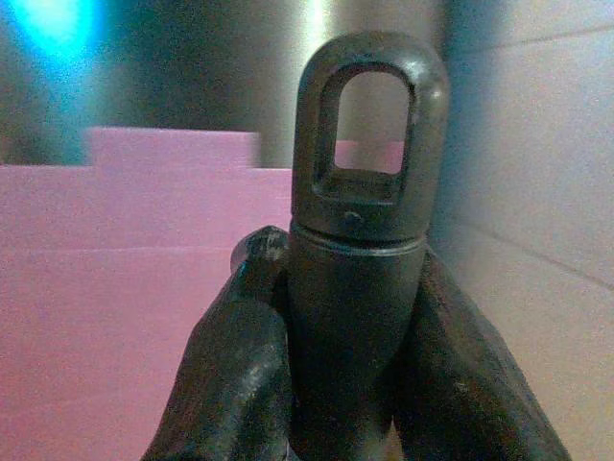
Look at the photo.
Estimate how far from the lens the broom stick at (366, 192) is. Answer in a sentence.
From where the picture was taken, the broom stick at (366, 192) is about 6.0 cm away.

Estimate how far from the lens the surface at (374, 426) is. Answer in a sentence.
From where the picture was taken, the surface at (374, 426) is about 7.1 cm away.

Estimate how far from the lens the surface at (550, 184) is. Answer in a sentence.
From where the picture was taken, the surface at (550, 184) is about 41.2 cm away.

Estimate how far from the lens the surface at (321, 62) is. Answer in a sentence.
From where the picture was taken, the surface at (321, 62) is about 6.0 cm away.

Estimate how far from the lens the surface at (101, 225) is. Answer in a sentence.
From where the picture was taken, the surface at (101, 225) is about 32.9 cm away.

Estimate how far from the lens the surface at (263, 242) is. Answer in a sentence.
From where the picture was taken, the surface at (263, 242) is about 8.1 cm away.

